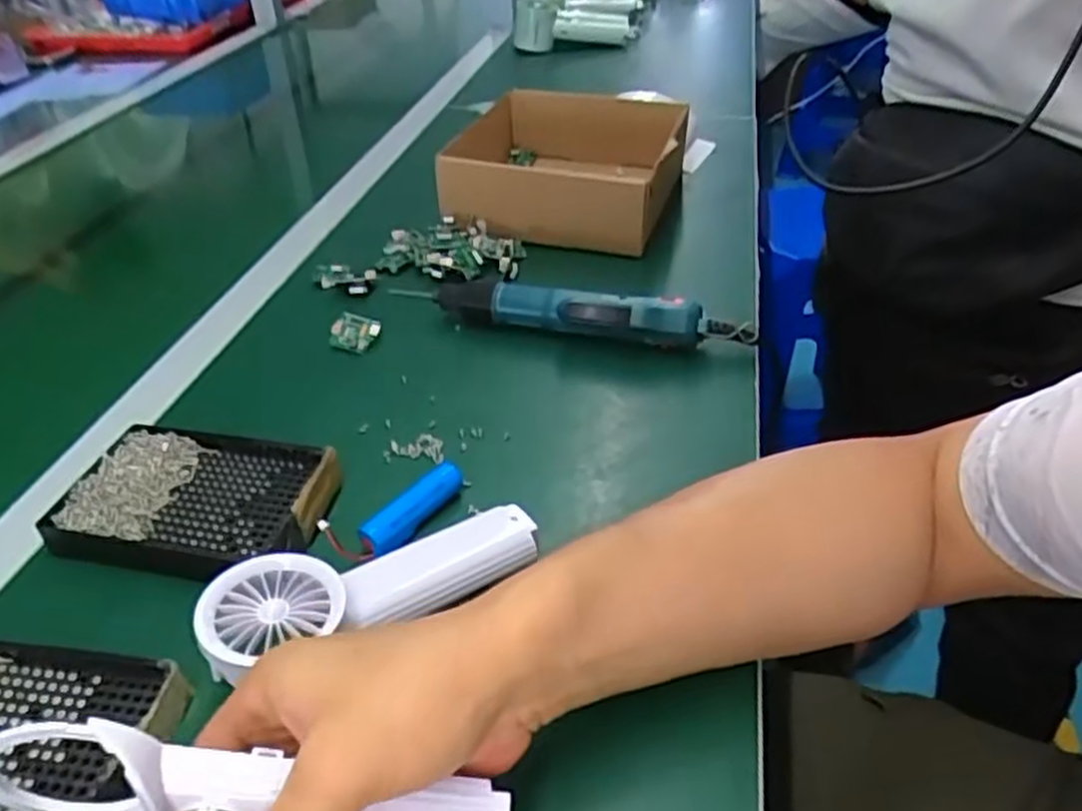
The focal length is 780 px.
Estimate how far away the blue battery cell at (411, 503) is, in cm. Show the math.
Edges: (367, 546), (461, 472)
Real size ≈ 6.8 cm
Apparent size = √((461 - 367)² + (546 - 472)²) = 120 px
Depth = focal length × real size / apparent size = 780 × 6.8 / 120 = 44.2 cm
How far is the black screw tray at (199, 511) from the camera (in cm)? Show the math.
Edges: (50, 509), (312, 541)
Real size ≈ 15.1 cm
Apparent size = √((312 - 50)² + (541 - 509)²) = 264 px
Depth = focal length × real size / apparent size = 780 × 15.1 / 264 = 44.6 cm
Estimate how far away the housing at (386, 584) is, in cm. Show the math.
Edges: (195, 638), (531, 519)
Real size ≈ 17.4 cm
Apparent size = √((531 - 195)² + (638 - 519)²) = 356 px
Depth = focal length × real size / apparent size = 780 × 17.4 / 356 = 38.1 cm
